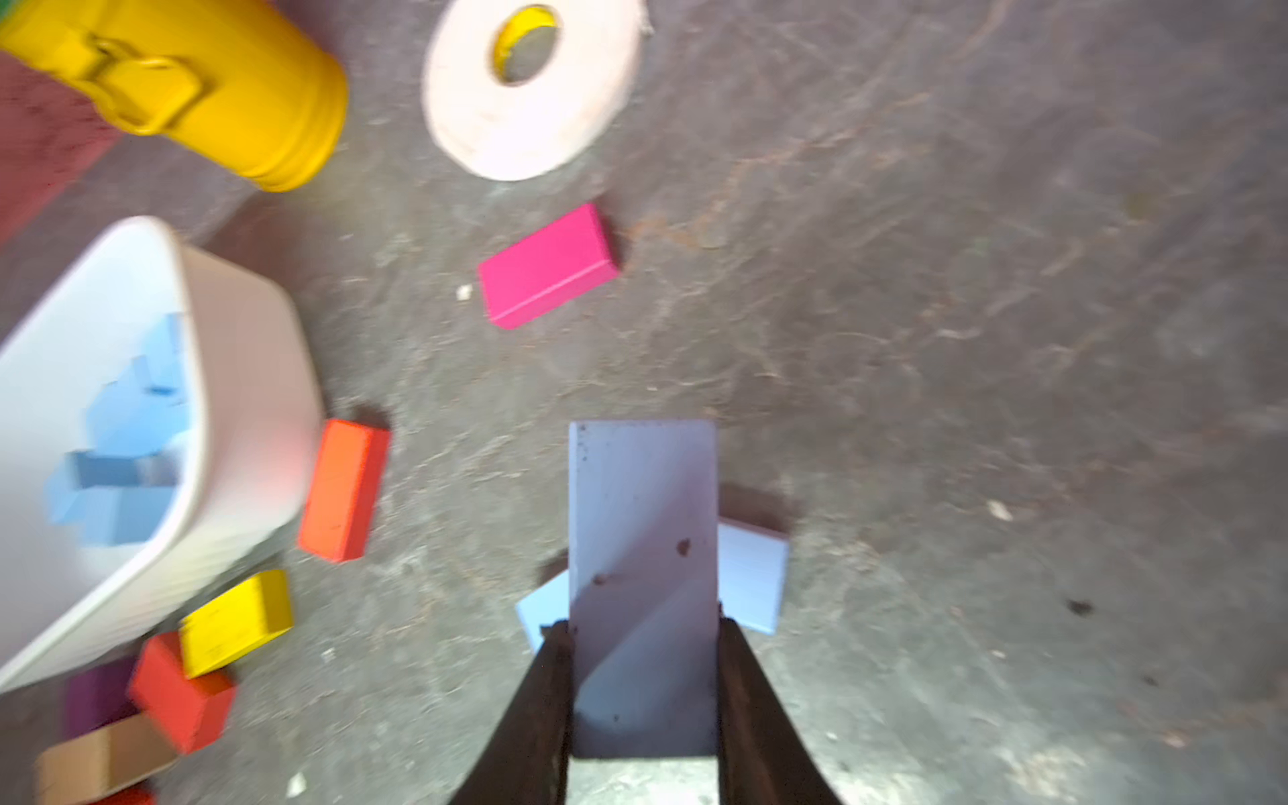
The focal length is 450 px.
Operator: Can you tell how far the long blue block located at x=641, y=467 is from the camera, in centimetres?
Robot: 8.6 cm
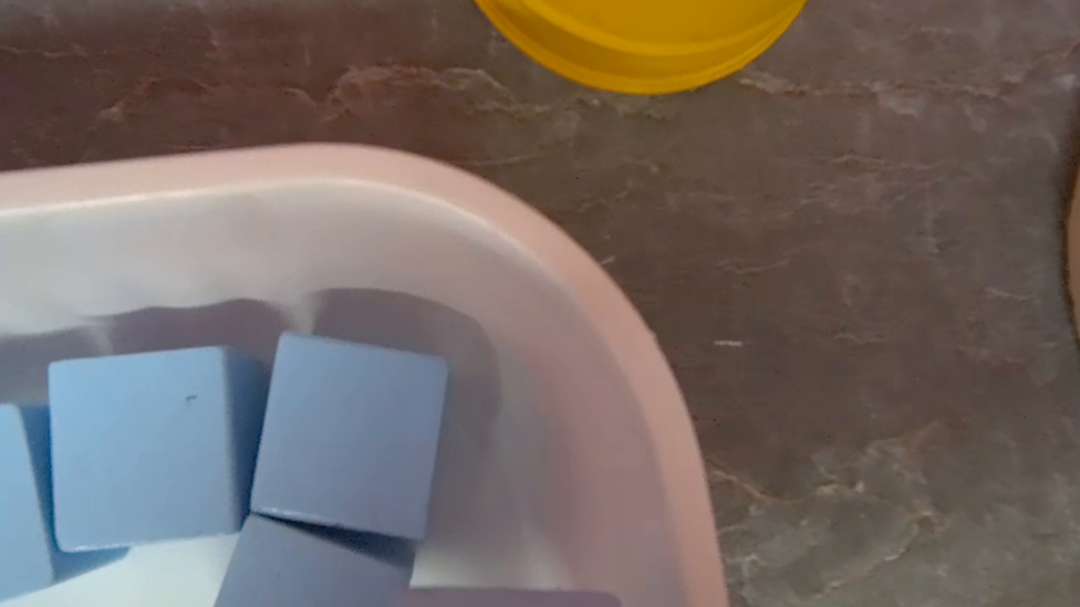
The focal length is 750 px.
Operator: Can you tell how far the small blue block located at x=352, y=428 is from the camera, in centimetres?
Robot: 12.7 cm
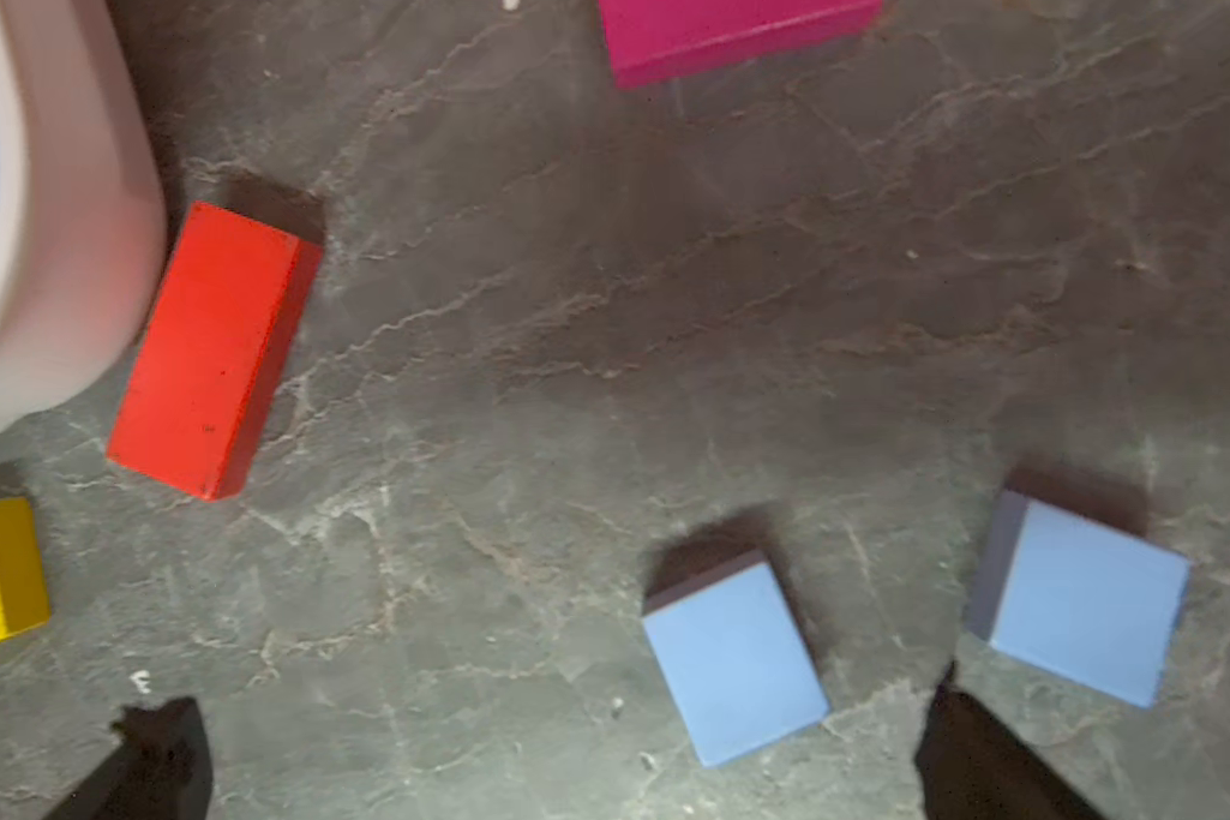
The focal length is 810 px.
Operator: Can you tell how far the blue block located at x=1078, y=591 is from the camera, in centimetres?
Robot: 15.7 cm
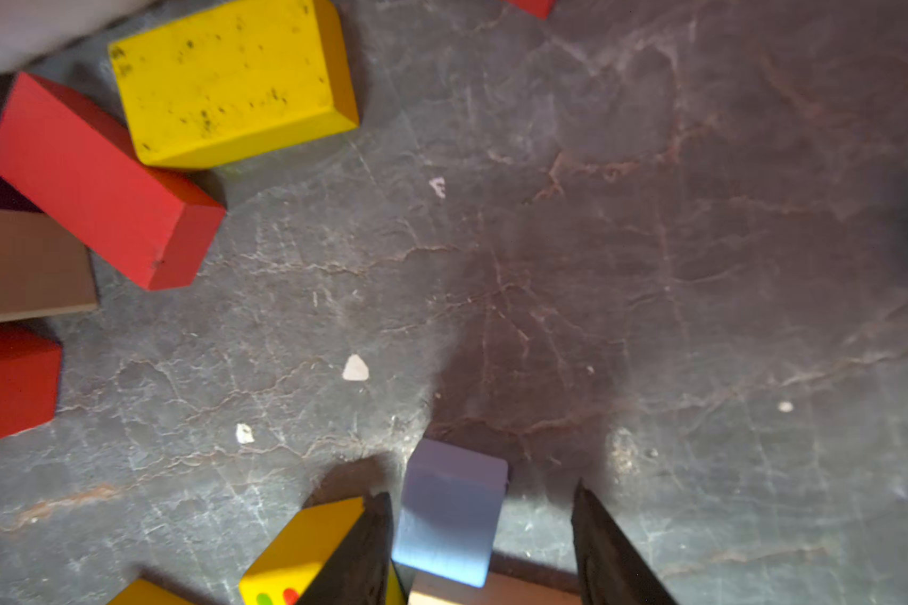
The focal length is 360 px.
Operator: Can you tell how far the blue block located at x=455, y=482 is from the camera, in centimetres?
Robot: 10.0 cm
